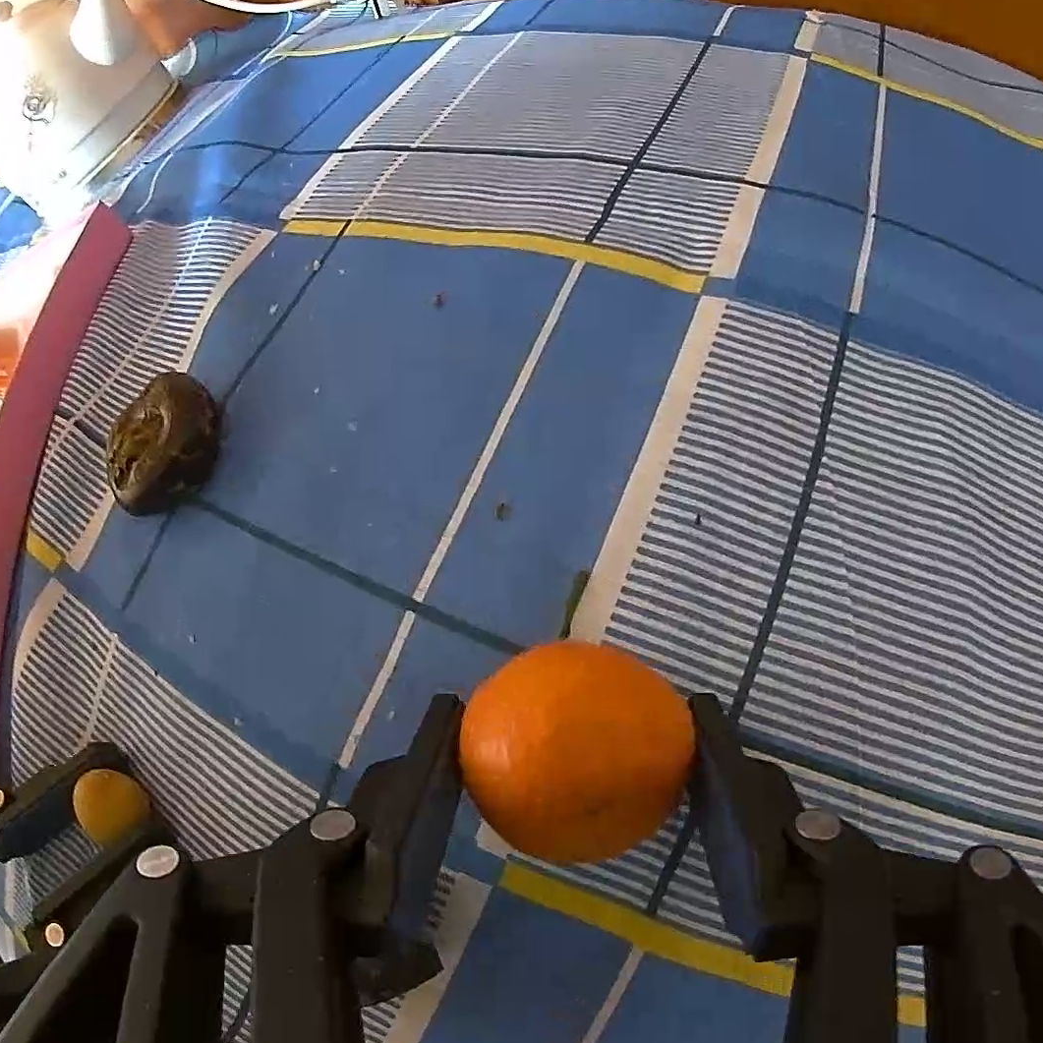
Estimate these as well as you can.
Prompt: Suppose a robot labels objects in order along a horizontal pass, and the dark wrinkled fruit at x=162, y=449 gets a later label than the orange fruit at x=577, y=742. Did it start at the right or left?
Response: Right

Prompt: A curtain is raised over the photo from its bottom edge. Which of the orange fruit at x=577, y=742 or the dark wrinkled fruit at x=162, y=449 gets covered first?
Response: The orange fruit

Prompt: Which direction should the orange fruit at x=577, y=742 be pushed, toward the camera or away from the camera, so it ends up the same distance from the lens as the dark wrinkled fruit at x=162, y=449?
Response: Away from the camera

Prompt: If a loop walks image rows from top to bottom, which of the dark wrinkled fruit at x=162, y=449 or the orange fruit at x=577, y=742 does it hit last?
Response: The orange fruit

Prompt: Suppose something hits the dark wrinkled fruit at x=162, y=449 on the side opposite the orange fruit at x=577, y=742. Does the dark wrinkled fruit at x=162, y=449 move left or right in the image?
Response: Right

